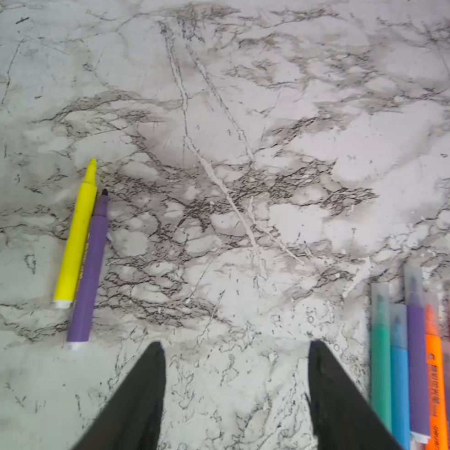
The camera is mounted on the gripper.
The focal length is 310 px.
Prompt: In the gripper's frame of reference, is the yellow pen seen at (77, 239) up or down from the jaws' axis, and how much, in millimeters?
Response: down 68 mm

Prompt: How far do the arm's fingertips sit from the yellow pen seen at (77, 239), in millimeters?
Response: ~206 mm

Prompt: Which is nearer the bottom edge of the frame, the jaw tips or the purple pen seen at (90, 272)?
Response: the jaw tips

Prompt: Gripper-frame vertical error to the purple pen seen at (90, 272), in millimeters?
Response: down 85 mm

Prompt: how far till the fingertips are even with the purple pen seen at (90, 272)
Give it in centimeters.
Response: ~12.8 cm

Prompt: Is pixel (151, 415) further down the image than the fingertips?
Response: yes

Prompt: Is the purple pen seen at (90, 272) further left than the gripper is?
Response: yes

